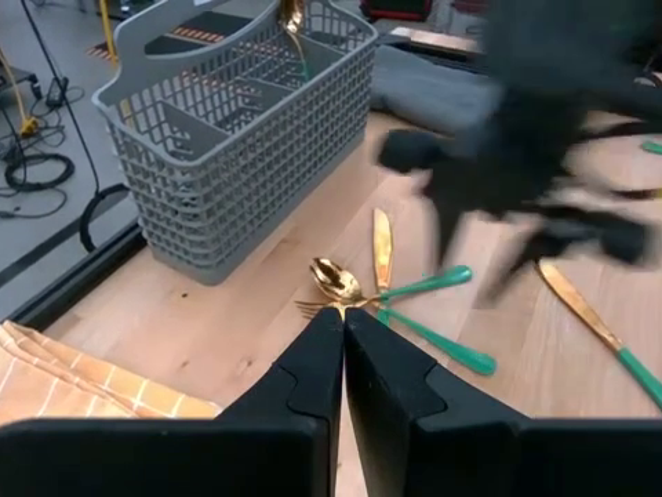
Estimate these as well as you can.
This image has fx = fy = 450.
### How far does the basket seen at (235, 116) sit from the gripper fingertips? Tell me briefly.
It's 17.0 inches.

### fingertips to the cloth seen at (22, 378), forward component along the gripper's axis only? Tell me briefly.
The cloth seen at (22, 378): 6.2 inches.

### Which way and how far, horizontally and vertically, to line the fingers up with the cloth seen at (22, 378)? Tell me briefly.
8.0 inches to the left and 5.0 inches down, roughly.

